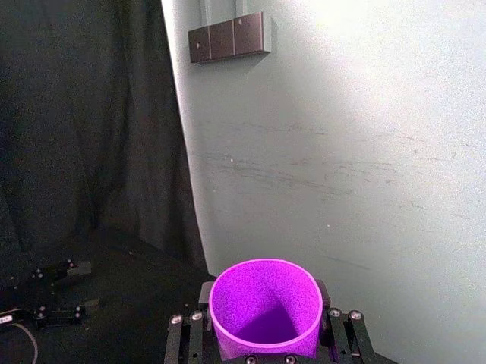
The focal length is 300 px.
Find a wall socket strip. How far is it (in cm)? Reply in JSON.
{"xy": [231, 37], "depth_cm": 77.4}
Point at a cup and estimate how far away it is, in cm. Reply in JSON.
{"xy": [266, 303], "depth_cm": 15.7}
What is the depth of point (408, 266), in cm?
66.1
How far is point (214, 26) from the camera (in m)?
0.800
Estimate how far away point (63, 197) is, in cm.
82.8
